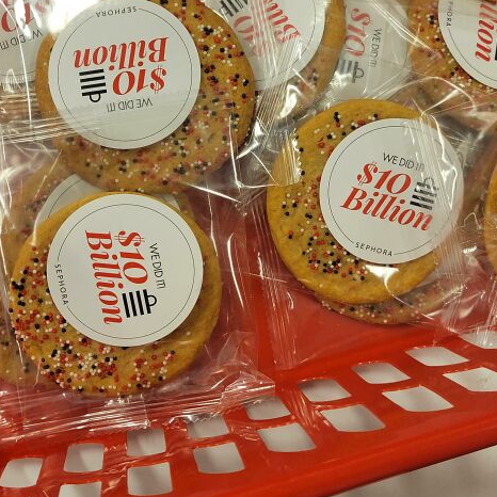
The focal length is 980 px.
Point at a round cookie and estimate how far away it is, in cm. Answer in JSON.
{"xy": [198, 126], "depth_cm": 34.5}
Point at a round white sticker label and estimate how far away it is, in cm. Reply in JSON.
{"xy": [125, 270], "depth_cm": 33.6}
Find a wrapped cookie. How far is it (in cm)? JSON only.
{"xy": [7, 0], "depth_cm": 36.0}
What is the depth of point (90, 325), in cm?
33.6
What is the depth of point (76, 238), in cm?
33.6
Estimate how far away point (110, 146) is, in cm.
34.2
